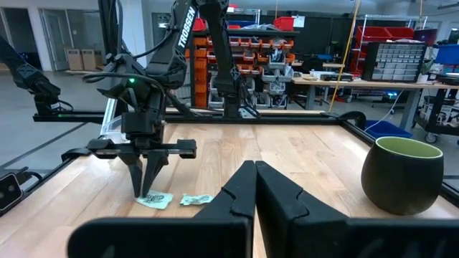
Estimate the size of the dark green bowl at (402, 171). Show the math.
Real size ~ 12.4 cm
Opposite edges: (393, 212), (411, 139)
Size in pixels = sqrt((411 - 393)**2 + (212 - 139)**2) = 75 px
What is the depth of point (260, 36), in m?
2.141
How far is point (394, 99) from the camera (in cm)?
337.1
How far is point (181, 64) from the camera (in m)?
0.455
